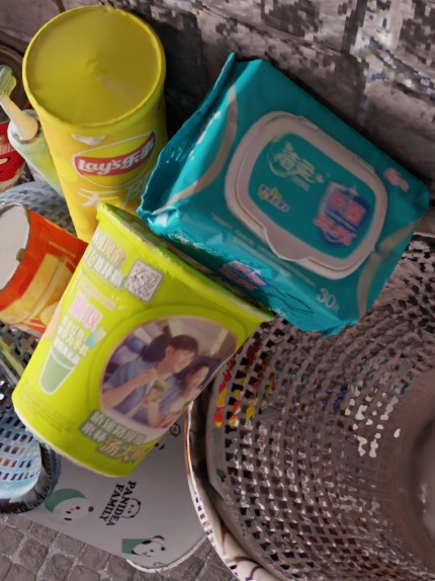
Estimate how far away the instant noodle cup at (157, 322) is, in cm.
51.1
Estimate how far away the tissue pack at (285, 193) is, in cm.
46.5
